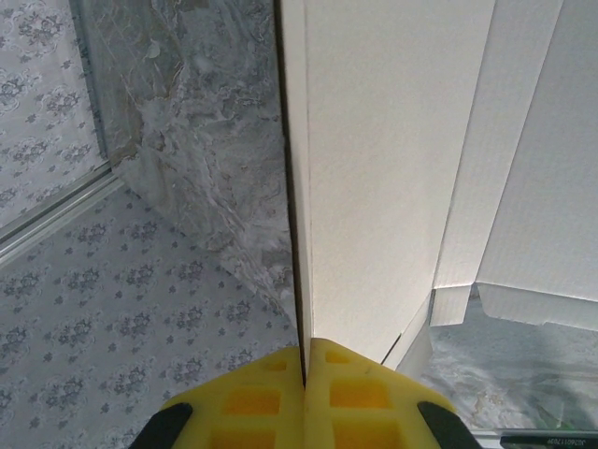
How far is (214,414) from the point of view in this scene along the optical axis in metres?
0.06

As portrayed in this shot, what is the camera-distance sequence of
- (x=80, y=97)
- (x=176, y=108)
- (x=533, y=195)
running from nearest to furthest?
(x=533, y=195) → (x=176, y=108) → (x=80, y=97)

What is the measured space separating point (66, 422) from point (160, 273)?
252mm

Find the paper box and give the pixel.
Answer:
(393, 168)

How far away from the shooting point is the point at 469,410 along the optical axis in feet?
1.59

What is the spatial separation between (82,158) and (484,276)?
2.116 feet

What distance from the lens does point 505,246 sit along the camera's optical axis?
210mm

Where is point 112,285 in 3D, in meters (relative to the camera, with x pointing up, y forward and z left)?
(-0.104, 0.619, 0.320)

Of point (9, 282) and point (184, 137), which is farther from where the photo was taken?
point (9, 282)

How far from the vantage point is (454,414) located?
0.194ft

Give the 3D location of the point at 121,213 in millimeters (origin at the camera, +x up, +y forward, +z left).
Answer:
(21, 682, 337)

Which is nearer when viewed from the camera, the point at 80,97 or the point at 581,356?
the point at 581,356

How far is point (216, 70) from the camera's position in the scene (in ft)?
1.13

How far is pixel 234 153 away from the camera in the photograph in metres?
0.41

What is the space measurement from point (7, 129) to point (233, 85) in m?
0.34

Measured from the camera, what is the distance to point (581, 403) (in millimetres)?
355

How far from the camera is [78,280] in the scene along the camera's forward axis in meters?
0.60

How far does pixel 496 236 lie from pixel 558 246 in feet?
0.10
